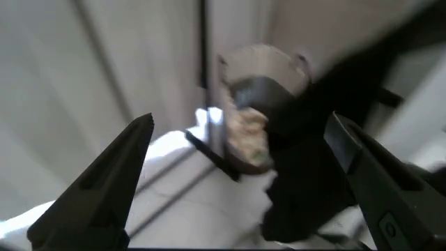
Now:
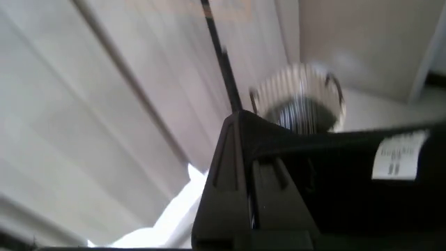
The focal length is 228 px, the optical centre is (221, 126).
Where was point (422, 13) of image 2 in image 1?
[376, 27]
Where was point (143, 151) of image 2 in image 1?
[87, 105]
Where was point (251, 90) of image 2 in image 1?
[221, 58]
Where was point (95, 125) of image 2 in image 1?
[26, 56]
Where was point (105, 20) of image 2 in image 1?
out of view
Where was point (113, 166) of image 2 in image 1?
[44, 114]
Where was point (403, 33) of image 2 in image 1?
[358, 42]
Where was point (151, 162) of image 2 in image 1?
[94, 120]
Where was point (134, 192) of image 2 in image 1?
[67, 151]
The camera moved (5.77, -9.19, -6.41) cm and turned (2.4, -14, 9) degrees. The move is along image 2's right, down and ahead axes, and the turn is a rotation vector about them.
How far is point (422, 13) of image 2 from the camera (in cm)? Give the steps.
In image 1: (376, 27)
Lens distortion: small
Without the rotation = (376, 27) rotated by (-2.4, 14, -9) degrees = (448, -15)
Shift in y = -15 - 13 = -28 px
Pixels from centre = -15 - 126 = -141 px
Depth = (focal length * move down - pixels from centre * move ahead) / shift = (228 * (-9.19) - (-141) * (-6.41)) / (-28) = (-2095.32 - 903.81) / (-28) = -2999.13 / (-28) = 107.1 cm
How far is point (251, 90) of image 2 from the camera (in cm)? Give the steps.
In image 1: (221, 58)
Lens distortion: small
Without the rotation = (221, 58) rotated by (-2.4, 14, -9) degrees = (267, 63)
Shift in y = 63 - 90 = -27 px
Pixels from centre = 63 - 126 = -63 px
Depth = (focal length * move down - pixels from centre * move ahead) / shift = (228 * (-9.19) - (-63) * (-6.41)) / (-27) = (-2095.32 - 403.83) / (-27) = -2499.15 / (-27) = 92.6 cm
